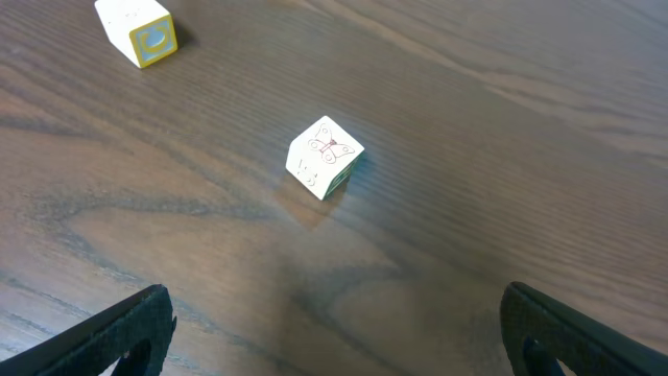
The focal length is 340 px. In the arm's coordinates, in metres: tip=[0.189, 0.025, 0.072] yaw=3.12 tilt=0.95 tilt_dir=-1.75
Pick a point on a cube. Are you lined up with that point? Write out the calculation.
Cube: at (326, 151)
Where the gripper would land if lowered straight down: (294, 337)
Offset right in the picture ≈ 0.008 m
Offset up in the picture ≈ 0.091 m
Picture right, in the arm's axes = (cos(yaw), sin(yaw)) = (cos(3.12), sin(3.12)) = (-1.000, 0.022)
Picture up, in the arm's axes = (-sin(yaw), cos(yaw)) = (-0.022, -1.000)
Move = offset right × picture right + offset up × picture up = 0.008 × (-1.000, 0.022) + 0.091 × (-0.022, -1.000) = (-0.010, -0.091) m
Target = tip + move = (0.189, 0.025) + (-0.010, -0.091) = (0.179, -0.066) m
Distance to move = √((-0.010)² + (-0.091)²) = 0.092 m
Lined up (within 0.02 m)? 0.092 ≥ 0.02, so no
